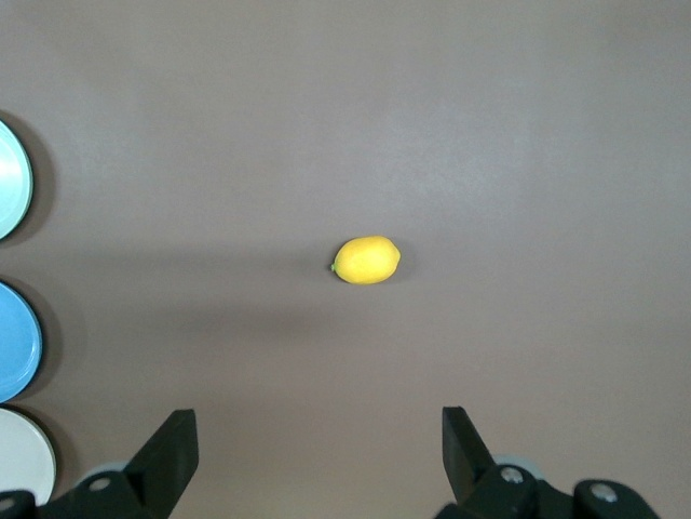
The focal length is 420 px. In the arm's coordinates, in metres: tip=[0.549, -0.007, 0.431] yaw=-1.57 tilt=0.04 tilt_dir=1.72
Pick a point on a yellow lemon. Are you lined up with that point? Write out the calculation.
Yellow lemon: pixel (367, 260)
Going straight down, the gripper lands at: (349, 271)
Gap right in the image ≈ 0.023 m
Gap up in the image ≈ 0.016 m
Image right, in the arm's axes = (cos(yaw), sin(yaw)) = (cos(-1.57), sin(-1.57)) = (0.001, -1.000)
Image up, in the arm's axes = (-sin(yaw), cos(yaw)) = (1.000, 0.001)
Move = gap right × image right + gap up × image up = 0.023 × (0.001, -1.000) + 0.016 × (1.000, 0.001) = (0.016, -0.023) m
New position = tip + move = (0.549, -0.007) + (0.016, -0.023) = (0.565, -0.030) m
Distance to move = √(0.016² + (-0.023)²) = 0.028 m
Lined up (within 0.02 m)? 0.028 ≥ 0.02, so no
